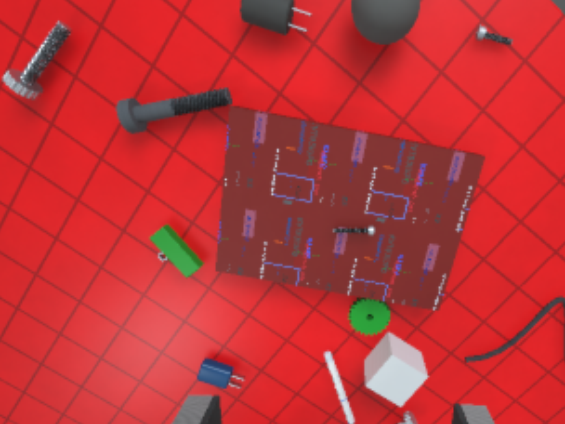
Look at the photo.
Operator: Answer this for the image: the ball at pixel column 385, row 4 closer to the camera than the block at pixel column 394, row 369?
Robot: Yes.
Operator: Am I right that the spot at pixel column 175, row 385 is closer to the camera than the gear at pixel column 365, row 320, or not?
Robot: No.
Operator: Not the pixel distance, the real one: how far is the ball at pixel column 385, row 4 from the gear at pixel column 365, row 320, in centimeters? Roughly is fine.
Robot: About 30 centimeters.
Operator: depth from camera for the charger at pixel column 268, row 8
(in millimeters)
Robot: Somewhere near 371 millimeters.
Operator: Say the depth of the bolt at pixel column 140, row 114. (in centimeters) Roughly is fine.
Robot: Its depth is about 42 centimeters.
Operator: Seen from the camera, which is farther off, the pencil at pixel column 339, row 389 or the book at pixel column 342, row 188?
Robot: The pencil.
